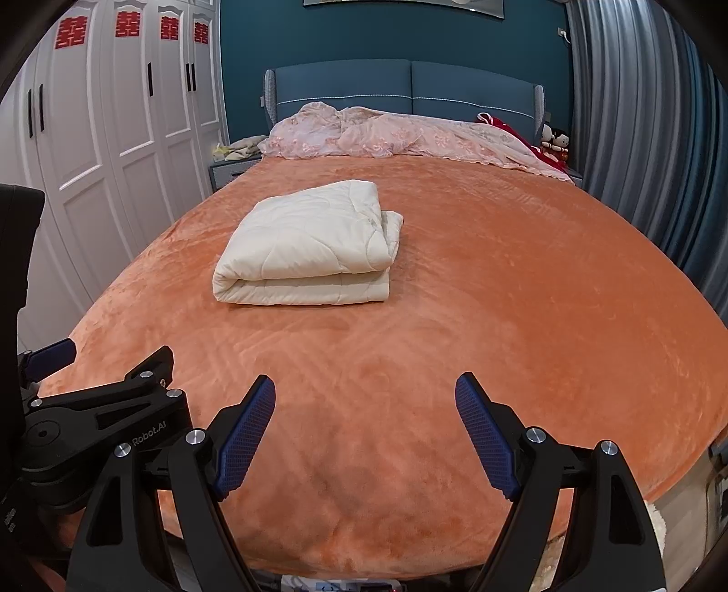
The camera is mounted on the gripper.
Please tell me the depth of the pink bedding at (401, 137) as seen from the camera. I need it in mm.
roughly 1267 mm
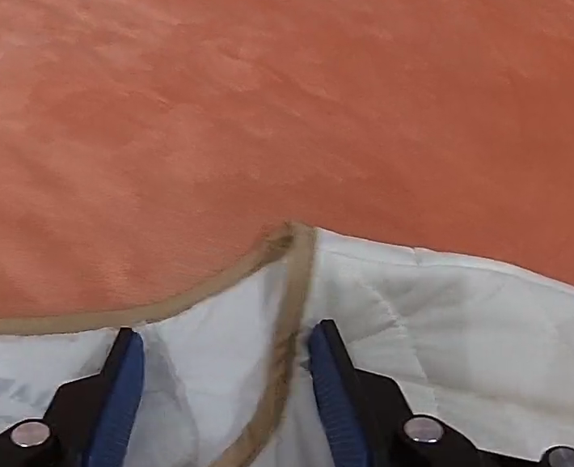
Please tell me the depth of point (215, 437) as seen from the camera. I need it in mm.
roughly 90 mm
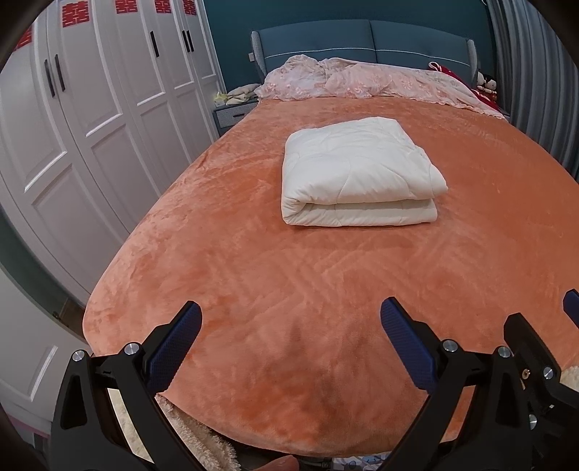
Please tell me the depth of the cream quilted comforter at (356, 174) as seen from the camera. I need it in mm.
roughly 297 mm
